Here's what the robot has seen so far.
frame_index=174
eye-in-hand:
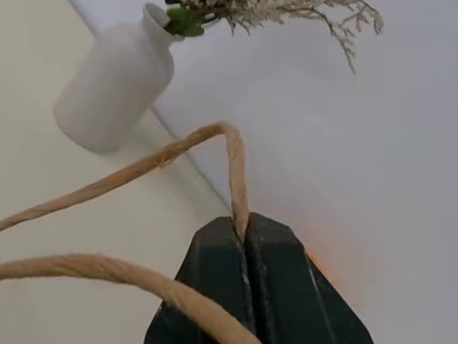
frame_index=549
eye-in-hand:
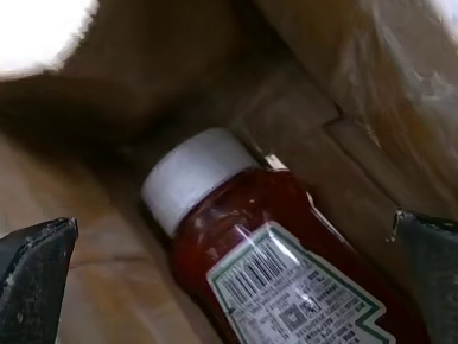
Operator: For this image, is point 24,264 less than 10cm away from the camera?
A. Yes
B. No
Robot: A. Yes
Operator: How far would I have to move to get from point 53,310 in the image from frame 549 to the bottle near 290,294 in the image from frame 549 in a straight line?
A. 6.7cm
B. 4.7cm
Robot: A. 6.7cm
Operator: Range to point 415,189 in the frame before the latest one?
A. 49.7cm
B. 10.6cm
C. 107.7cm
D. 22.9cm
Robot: A. 49.7cm
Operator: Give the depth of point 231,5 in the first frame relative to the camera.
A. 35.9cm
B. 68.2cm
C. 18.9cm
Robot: A. 35.9cm
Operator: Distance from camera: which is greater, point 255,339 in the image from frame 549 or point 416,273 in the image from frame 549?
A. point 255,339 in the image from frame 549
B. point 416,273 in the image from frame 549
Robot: A. point 255,339 in the image from frame 549
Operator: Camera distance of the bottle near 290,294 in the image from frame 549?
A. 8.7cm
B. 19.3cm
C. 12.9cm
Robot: C. 12.9cm
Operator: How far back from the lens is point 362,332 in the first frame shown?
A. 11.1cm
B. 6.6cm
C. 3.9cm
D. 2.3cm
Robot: B. 6.6cm
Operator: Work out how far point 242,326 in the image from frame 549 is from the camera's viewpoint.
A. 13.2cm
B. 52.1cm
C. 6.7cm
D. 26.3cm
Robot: A. 13.2cm
